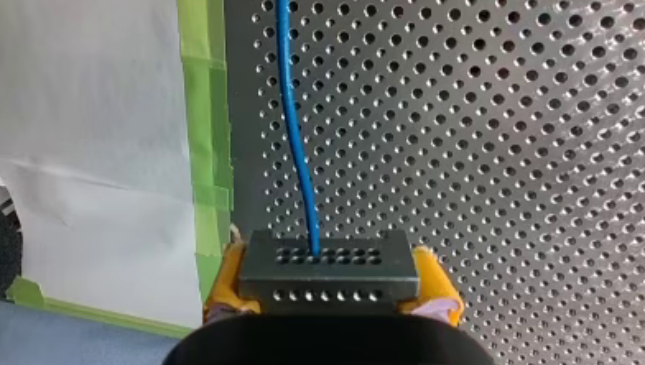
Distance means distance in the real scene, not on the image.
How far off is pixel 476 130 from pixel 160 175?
1.008 ft

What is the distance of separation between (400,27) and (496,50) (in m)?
0.071

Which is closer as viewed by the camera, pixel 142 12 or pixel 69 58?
pixel 142 12

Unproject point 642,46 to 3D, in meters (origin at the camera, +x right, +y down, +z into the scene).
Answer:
(0.217, -0.092, 0.339)

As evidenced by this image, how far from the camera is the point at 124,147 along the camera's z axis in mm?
501

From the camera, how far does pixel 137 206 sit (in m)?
0.534

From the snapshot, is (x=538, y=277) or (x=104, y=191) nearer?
(x=538, y=277)

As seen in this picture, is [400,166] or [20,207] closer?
[400,166]

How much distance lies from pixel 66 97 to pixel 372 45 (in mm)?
313

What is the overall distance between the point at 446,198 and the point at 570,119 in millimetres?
114

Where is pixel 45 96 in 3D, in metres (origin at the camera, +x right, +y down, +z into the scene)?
(-0.278, -0.087, 0.501)

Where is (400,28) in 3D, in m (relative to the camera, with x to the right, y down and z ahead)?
(0.058, -0.114, 0.370)

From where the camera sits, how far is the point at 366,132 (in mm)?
424

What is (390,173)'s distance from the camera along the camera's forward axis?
43.4cm

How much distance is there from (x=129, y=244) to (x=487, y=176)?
1.304ft

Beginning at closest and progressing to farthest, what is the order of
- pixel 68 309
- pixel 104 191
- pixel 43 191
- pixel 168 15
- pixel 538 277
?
pixel 168 15 → pixel 538 277 → pixel 104 191 → pixel 43 191 → pixel 68 309

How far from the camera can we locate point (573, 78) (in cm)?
36.0

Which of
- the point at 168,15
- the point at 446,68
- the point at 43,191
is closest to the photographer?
the point at 446,68

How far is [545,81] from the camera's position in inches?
14.39

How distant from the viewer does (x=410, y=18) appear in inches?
14.38

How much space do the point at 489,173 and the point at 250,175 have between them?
21.5 cm

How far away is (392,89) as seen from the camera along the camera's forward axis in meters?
0.400

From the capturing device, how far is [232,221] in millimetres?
505
